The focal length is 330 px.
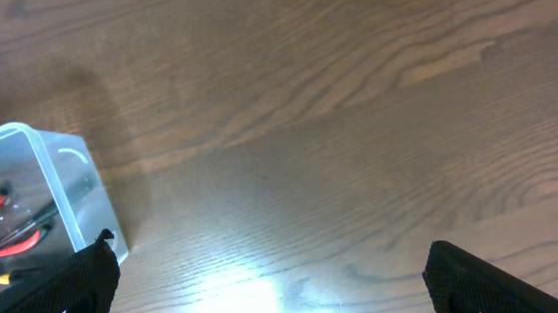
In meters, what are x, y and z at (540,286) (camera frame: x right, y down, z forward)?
(0.307, 0.153, 0.392)

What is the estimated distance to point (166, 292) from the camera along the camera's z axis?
1.307 ft

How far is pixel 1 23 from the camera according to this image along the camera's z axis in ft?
1.259

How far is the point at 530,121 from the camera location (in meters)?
0.382

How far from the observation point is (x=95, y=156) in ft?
1.282

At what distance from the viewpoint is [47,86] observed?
0.387 metres

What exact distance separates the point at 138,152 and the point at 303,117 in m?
0.206

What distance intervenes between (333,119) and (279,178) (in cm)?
9.6

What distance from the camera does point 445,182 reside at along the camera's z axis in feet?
1.270

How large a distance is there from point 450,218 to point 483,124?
0.386ft

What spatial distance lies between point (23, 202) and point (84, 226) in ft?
0.457

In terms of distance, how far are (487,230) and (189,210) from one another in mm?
356

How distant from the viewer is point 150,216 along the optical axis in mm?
394

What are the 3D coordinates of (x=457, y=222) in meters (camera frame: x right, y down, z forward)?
(0.211, 0.078, 0.389)

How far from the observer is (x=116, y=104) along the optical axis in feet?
1.270

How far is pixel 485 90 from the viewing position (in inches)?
15.01

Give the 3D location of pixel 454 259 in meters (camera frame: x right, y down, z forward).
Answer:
(0.044, 0.026, 0.083)

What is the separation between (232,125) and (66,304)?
32.1 centimetres
